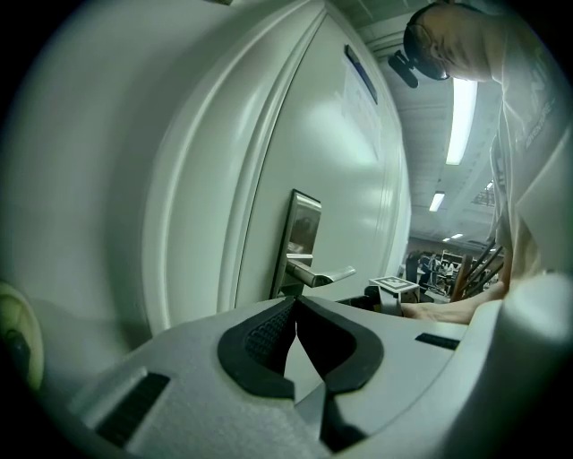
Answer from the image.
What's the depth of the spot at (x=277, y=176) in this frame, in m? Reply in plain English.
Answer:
0.185 meters.
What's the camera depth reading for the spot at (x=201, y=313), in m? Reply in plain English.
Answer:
Roughly 0.127 meters.
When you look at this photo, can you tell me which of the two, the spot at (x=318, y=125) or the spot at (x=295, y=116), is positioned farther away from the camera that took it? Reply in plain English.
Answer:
Looks like the spot at (x=318, y=125).
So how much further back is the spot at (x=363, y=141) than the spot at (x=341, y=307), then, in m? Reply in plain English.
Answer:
Around 0.274 meters deeper.
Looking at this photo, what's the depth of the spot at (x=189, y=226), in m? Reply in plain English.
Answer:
0.106 meters, roughly.
